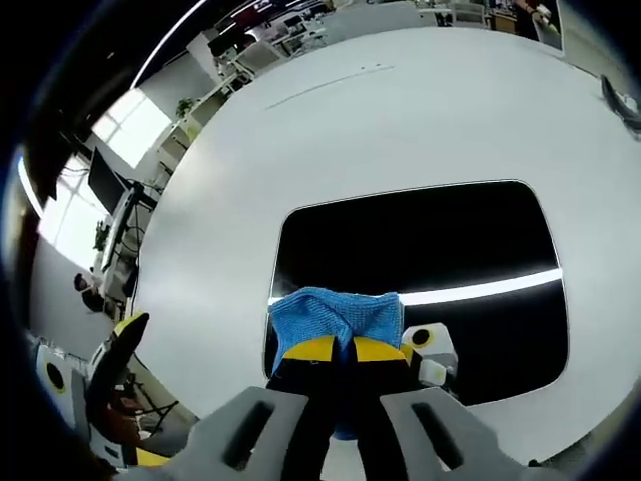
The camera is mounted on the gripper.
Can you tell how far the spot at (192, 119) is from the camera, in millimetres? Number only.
2582
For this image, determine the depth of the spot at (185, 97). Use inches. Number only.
111.4
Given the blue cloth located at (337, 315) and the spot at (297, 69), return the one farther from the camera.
spot at (297, 69)
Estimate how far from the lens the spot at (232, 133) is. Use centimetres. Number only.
42.1
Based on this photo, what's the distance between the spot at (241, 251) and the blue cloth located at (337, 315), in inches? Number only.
5.9
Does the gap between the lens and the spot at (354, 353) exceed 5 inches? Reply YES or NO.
NO
